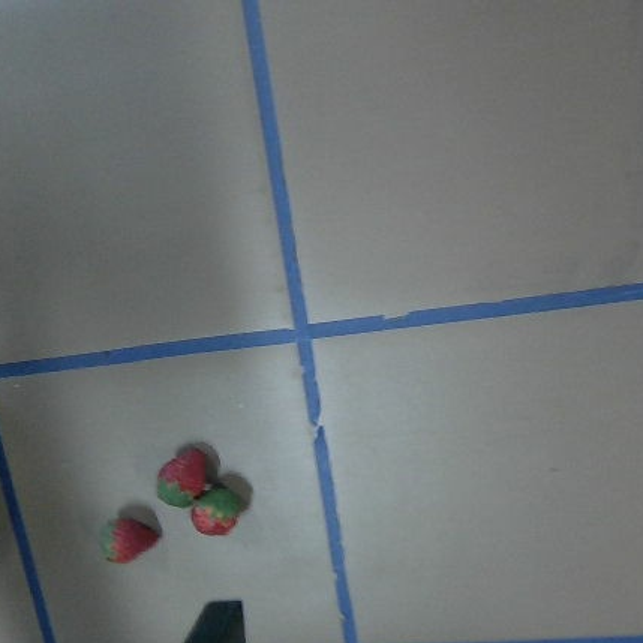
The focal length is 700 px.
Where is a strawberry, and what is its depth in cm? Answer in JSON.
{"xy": [125, 538], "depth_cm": 47.2}
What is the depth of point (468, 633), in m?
0.484
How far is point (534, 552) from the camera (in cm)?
46.4
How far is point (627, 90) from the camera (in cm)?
39.0
